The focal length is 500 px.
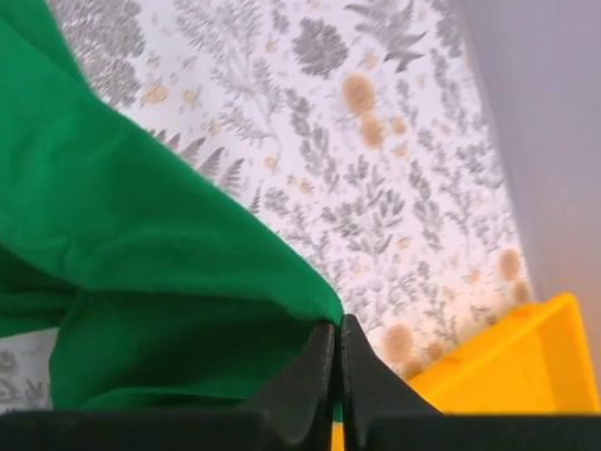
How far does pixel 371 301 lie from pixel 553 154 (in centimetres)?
29.4

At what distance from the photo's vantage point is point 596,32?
0.504 m

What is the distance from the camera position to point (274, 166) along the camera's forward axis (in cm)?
46.7

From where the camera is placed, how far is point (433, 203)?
0.558 meters

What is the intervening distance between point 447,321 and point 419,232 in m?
0.109

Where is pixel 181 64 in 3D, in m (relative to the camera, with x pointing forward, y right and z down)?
(0.433, -0.098, -0.133)

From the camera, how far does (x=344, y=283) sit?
1.616 feet

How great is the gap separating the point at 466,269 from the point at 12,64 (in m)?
0.476

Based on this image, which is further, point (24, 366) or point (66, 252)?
point (24, 366)

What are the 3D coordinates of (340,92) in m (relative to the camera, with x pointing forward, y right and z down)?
(0.509, 0.041, -0.132)

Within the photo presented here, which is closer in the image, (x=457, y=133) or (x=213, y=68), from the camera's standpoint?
(x=213, y=68)

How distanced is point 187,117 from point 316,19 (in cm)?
17.0

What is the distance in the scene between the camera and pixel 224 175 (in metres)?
0.443

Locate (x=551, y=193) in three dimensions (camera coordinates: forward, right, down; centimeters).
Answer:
(60.1, 31.3, -4.1)

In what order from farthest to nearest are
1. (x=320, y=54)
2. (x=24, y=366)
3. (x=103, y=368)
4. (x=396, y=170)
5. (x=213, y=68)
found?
(x=396, y=170) > (x=320, y=54) > (x=213, y=68) > (x=24, y=366) > (x=103, y=368)

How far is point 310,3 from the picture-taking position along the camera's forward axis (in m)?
0.500

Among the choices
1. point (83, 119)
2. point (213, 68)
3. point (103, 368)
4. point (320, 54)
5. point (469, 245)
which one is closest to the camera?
point (103, 368)

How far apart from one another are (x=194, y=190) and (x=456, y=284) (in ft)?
1.319

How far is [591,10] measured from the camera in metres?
0.502

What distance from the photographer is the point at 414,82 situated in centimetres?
55.8

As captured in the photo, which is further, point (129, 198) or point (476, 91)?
point (476, 91)

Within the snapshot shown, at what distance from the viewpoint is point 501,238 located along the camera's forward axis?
1.997ft

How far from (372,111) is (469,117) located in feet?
0.477
